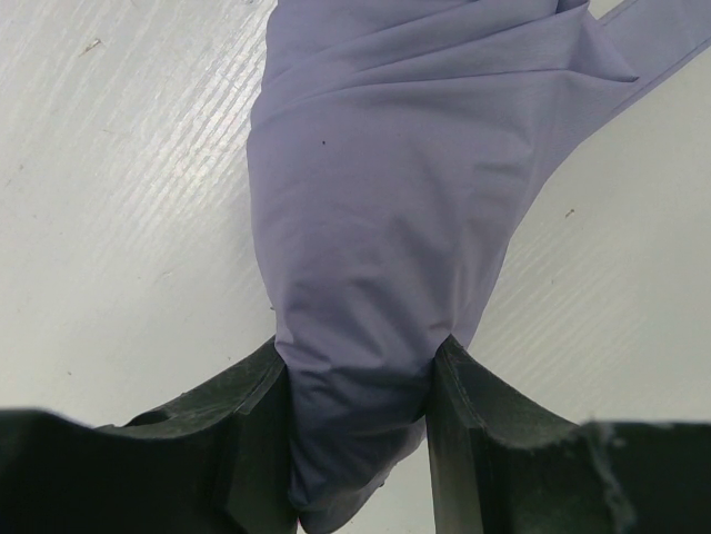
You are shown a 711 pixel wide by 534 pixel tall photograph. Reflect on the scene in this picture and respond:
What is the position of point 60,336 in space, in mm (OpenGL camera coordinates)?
(-112, -27, -189)

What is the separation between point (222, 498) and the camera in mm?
65

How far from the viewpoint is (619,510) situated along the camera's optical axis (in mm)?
29

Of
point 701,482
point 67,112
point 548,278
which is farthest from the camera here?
point 548,278

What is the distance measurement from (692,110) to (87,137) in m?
0.21

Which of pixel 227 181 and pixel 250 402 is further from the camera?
pixel 227 181

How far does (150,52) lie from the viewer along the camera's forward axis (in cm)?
15.3

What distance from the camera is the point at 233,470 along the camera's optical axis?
0.07m

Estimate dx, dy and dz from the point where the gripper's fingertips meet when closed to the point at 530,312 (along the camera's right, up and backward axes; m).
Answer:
(0.067, 0.000, -0.044)

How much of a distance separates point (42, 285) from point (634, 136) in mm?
222

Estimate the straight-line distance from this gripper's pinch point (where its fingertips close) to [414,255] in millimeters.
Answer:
47

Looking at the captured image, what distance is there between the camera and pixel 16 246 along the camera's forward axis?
6.90 inches

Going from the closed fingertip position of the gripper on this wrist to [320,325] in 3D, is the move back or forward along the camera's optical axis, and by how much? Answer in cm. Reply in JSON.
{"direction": "back", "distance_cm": 4.5}

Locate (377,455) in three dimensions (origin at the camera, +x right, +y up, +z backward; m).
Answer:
(0.005, -0.045, -0.113)

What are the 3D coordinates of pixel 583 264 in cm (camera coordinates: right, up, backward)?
(9.1, 0.1, -18.6)

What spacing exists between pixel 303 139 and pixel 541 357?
0.486 feet

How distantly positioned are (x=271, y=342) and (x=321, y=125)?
53 mm

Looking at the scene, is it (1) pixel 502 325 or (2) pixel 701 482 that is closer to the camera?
(2) pixel 701 482

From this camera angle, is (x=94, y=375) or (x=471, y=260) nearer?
(x=471, y=260)

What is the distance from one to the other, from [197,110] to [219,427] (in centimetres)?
12.2

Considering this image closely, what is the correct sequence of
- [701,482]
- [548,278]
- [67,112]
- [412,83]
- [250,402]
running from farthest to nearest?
[548,278] > [67,112] > [412,83] > [250,402] > [701,482]

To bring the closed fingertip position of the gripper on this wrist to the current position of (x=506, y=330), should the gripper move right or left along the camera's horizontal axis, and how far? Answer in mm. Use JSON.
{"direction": "right", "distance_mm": 57}

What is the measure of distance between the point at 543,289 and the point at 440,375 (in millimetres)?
109

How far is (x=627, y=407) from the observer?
8.49 inches

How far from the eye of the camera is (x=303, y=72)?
117 mm

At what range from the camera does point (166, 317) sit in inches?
7.41

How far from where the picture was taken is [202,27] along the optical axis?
151 millimetres
